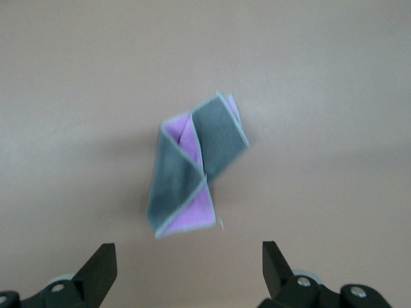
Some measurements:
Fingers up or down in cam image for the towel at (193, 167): up
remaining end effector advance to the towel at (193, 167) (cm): 23
